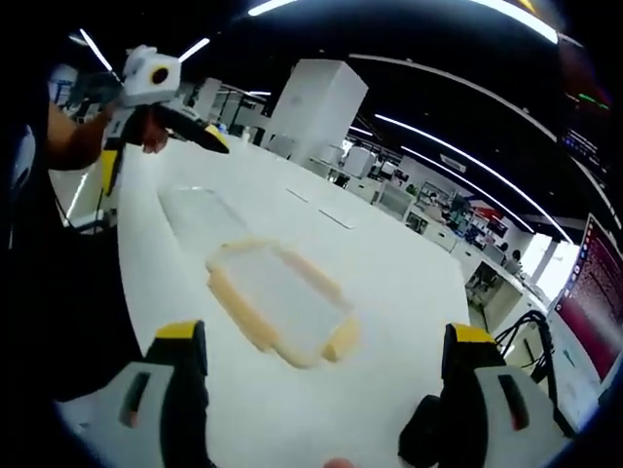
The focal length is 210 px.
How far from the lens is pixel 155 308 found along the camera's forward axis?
0.152 meters

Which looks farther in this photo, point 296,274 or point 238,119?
point 238,119

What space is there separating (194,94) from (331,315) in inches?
294.21

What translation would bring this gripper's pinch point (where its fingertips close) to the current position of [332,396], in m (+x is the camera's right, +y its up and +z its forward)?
(-0.001, -0.102, 0.030)

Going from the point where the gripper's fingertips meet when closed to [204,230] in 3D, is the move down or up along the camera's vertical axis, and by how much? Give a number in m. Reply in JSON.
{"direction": "up", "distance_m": 0.066}

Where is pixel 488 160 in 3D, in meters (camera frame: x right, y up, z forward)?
(3.802, 1.749, 3.306)

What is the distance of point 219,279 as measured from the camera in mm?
224

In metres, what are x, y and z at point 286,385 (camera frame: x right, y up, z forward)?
(-0.033, -0.140, 0.154)

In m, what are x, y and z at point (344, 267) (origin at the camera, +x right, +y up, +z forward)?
(0.044, -0.061, 0.402)

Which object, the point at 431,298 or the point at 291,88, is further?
the point at 291,88

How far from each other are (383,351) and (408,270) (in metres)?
0.335

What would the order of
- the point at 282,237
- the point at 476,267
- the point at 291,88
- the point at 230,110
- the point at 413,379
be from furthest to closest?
the point at 230,110 → the point at 291,88 → the point at 476,267 → the point at 282,237 → the point at 413,379

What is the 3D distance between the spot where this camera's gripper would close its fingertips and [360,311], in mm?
188

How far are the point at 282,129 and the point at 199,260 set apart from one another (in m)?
3.519

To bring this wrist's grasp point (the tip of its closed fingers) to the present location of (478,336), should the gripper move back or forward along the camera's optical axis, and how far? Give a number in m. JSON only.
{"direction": "back", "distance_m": 0.056}

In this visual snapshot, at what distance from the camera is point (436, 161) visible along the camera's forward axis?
16.054ft

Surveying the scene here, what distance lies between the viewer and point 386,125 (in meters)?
4.734

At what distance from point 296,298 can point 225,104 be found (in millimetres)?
7463

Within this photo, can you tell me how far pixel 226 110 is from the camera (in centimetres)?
540.5

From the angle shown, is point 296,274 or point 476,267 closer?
point 296,274

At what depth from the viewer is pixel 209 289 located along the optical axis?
0.712 feet

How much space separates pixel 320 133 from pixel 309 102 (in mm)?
574

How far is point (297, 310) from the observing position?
25.0 centimetres

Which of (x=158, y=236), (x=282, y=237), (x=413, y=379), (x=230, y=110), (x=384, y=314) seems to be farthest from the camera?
(x=230, y=110)

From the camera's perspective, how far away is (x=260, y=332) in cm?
18.8

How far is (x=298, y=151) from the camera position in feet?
10.112

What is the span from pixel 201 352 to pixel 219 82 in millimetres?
7717
